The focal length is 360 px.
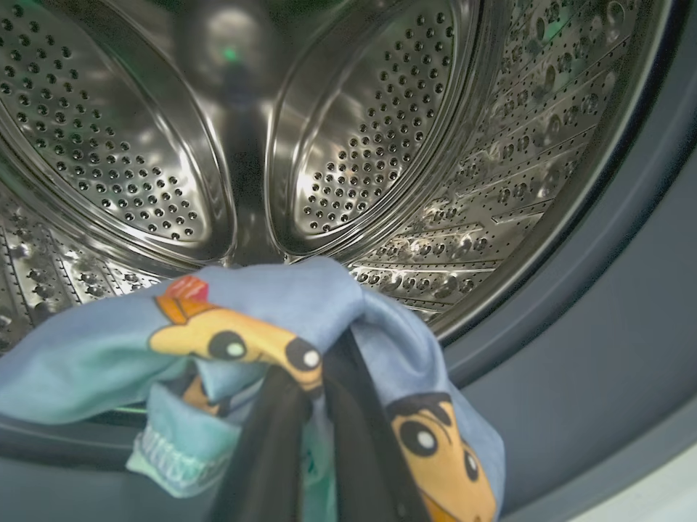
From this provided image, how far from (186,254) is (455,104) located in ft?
1.193

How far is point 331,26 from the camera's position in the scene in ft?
1.105

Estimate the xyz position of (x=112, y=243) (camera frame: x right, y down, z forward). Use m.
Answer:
(-0.270, -0.019, 0.392)

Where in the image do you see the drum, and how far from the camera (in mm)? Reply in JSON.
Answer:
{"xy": [80, 146], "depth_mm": 350}

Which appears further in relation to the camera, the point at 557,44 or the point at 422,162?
the point at 422,162

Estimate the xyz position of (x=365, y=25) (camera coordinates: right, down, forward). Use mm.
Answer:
(17, -236, 351)

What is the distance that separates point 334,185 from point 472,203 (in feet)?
0.551

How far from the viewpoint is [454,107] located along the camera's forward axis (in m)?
0.406

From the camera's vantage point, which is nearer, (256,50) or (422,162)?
(256,50)

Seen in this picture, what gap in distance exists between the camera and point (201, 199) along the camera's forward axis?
40.4cm

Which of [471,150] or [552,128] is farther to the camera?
[471,150]

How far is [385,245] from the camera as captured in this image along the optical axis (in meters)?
0.451

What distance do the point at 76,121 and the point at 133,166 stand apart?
0.221 feet

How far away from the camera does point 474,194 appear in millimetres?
373

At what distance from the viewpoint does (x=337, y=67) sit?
375 millimetres

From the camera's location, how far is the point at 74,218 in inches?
14.65

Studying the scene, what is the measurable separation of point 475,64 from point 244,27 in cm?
23.5

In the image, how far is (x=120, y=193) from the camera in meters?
0.384
